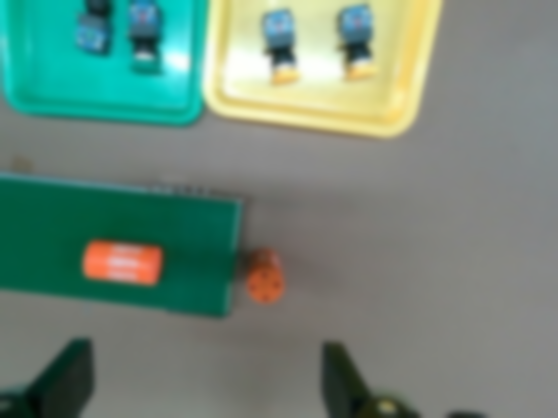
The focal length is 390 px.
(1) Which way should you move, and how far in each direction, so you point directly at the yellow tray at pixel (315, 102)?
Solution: 11.6 centimeters to the right, then 15.7 centimeters up
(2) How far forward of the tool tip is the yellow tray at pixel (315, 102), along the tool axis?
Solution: ~35.9 centimeters
